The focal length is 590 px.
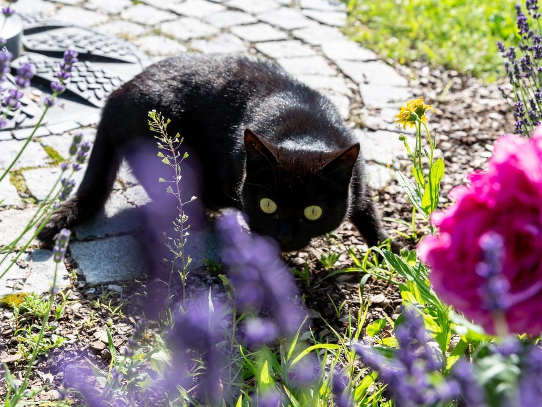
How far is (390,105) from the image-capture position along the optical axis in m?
4.28

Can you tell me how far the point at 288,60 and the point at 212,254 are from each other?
2.21m

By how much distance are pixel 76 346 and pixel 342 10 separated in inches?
170

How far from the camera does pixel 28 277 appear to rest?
2.69 metres

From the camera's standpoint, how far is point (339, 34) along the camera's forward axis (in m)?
5.17

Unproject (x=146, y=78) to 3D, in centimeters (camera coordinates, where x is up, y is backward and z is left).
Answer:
(68, -320, 68)

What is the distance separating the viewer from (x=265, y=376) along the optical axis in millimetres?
1806

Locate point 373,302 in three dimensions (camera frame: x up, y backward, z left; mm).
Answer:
(-447, -2661, -462)

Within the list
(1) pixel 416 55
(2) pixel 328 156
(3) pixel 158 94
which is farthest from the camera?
(1) pixel 416 55

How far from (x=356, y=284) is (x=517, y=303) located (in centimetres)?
194

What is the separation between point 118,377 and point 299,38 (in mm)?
3992

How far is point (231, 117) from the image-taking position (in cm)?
307

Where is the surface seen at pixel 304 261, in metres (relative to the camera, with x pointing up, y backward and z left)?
(-0.30, -3.02, -0.17)

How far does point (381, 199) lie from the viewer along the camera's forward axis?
3.44m

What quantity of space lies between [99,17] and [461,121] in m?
3.06

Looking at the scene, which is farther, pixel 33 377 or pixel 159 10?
pixel 159 10

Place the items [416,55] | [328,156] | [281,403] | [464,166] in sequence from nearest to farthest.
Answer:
[281,403], [328,156], [464,166], [416,55]

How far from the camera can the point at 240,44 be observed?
191 inches

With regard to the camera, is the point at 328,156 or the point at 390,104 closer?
the point at 328,156

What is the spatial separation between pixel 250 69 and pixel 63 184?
190 cm

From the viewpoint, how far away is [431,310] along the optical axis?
2.00 meters

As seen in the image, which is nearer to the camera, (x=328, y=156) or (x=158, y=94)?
(x=328, y=156)

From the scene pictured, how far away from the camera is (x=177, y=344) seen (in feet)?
5.79
